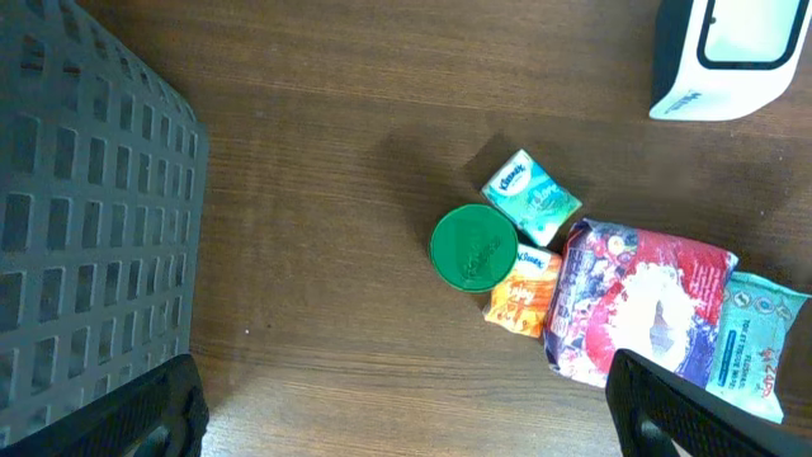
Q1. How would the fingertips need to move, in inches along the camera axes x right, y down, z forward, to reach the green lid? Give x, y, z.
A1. [2.0, -1.0, 8.4]

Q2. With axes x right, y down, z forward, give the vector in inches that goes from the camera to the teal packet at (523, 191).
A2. [4.0, -1.3, 14.2]

